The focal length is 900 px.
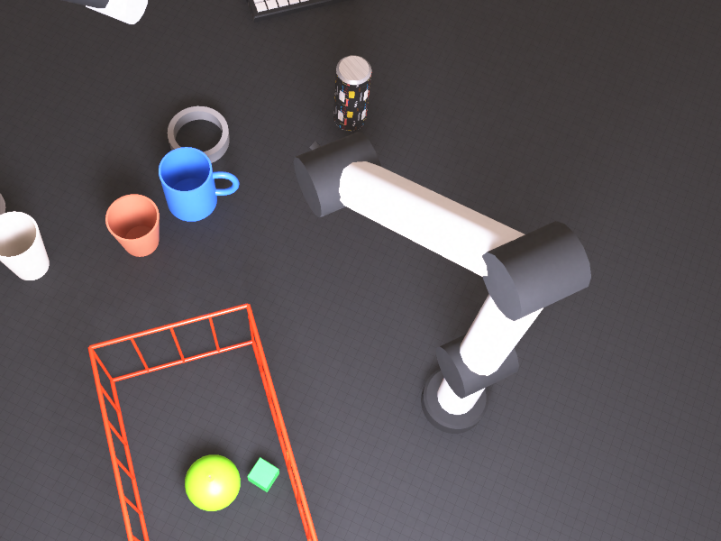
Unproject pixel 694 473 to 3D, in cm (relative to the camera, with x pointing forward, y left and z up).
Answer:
(126.2, -46.8, -28.5)

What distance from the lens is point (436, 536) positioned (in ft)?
3.959

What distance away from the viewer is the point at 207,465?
45.78 inches

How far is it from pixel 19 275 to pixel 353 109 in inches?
21.79

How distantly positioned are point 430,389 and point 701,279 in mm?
472

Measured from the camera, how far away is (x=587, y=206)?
1.425 meters

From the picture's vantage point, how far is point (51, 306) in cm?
130.5

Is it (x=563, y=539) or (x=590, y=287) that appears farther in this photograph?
(x=590, y=287)

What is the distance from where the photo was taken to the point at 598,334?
52.67 inches

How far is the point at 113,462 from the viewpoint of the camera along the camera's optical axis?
3.522 ft

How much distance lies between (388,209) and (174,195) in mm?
497

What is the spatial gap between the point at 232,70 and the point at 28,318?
1.695ft

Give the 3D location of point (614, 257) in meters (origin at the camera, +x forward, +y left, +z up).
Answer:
(1.391, -0.392, 0.020)

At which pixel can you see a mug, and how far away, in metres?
(187, 177), 1.394 metres

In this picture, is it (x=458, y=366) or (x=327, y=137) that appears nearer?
(x=458, y=366)

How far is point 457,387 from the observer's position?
3.585 ft

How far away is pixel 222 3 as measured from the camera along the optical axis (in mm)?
1543

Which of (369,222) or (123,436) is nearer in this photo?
(123,436)
